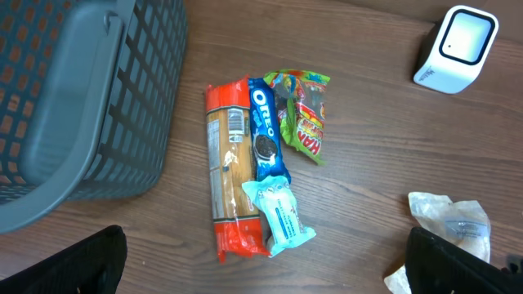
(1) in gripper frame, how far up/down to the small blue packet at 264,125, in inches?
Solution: Down 3.6in.
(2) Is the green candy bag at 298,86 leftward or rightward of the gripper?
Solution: Right.
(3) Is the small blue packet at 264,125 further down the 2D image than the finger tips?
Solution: No.
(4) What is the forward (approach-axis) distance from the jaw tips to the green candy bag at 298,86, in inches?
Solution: 14.3in.
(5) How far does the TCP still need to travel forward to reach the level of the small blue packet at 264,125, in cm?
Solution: 34.9cm.
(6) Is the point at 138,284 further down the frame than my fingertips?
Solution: Yes.
